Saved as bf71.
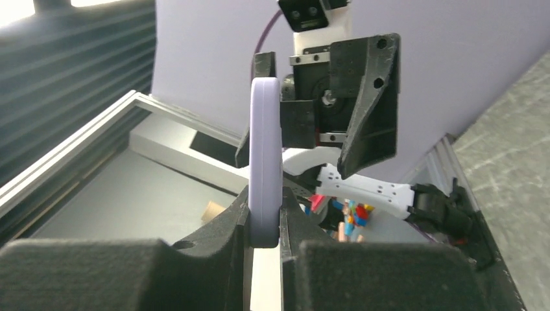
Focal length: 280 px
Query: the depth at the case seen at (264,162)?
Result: 11.6 centimetres
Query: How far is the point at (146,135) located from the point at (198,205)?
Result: 106.3 centimetres
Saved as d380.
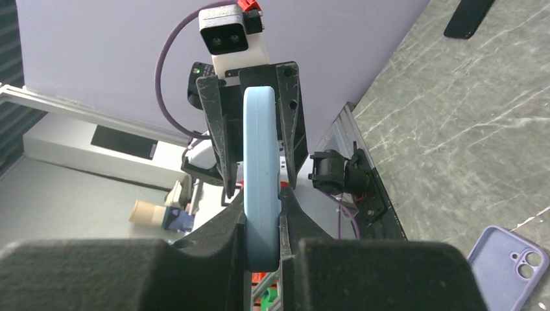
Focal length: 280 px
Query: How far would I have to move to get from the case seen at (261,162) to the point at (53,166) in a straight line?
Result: 387.0 centimetres
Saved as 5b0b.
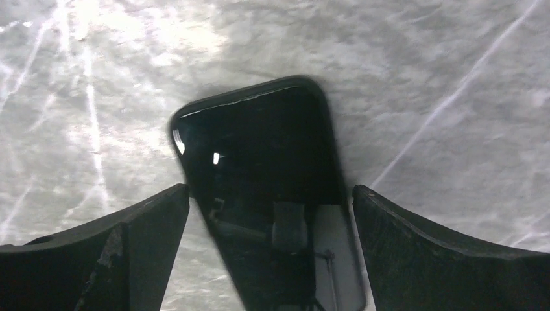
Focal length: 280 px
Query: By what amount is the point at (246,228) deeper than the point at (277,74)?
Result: 2.9 centimetres
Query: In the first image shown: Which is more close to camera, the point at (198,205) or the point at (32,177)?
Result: the point at (32,177)
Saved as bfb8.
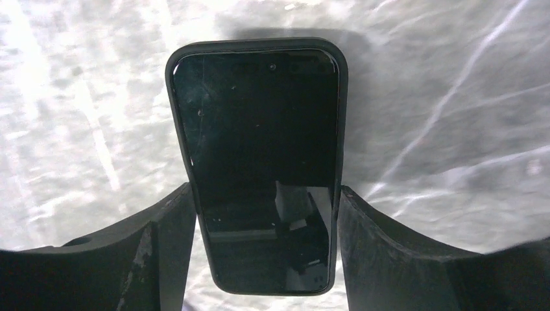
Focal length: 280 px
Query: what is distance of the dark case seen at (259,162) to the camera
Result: 13.3 centimetres
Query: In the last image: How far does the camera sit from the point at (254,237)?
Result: 15.4 centimetres
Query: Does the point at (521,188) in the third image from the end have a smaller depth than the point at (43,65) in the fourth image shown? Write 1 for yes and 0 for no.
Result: 0
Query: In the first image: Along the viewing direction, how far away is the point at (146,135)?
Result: 341.3 centimetres
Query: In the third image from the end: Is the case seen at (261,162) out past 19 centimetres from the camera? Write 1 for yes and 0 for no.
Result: 0
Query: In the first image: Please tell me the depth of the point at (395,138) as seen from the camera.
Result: 23.9 centimetres
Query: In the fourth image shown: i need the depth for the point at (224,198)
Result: 14.4 centimetres
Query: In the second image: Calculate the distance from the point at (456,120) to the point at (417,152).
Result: 9.4 centimetres
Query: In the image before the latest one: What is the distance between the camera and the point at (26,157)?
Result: 14.6 centimetres
